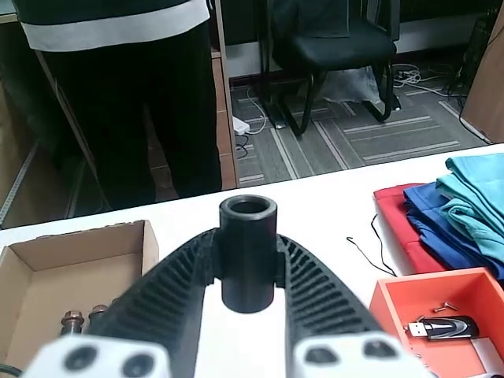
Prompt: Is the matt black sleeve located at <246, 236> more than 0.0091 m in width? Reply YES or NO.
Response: YES

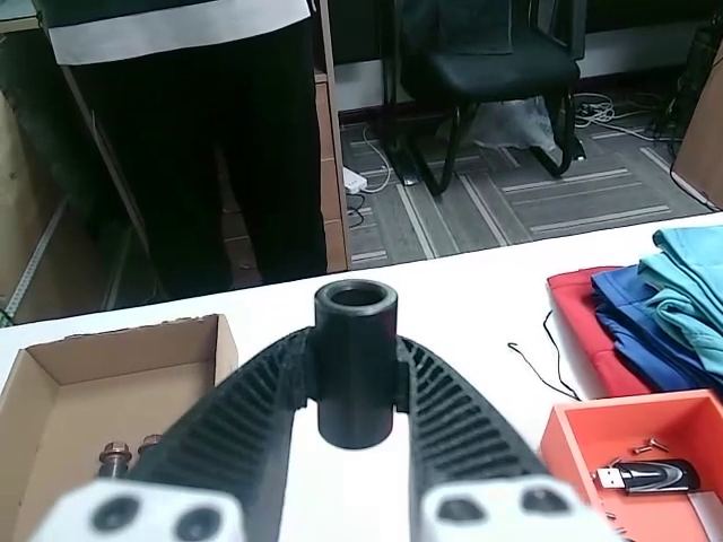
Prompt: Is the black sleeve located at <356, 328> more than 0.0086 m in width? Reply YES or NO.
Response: YES

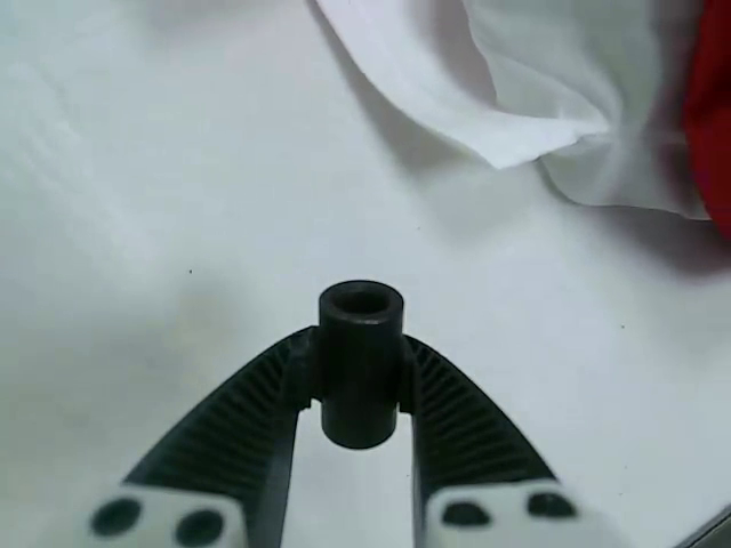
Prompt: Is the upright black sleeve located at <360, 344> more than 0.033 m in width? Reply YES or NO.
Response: NO

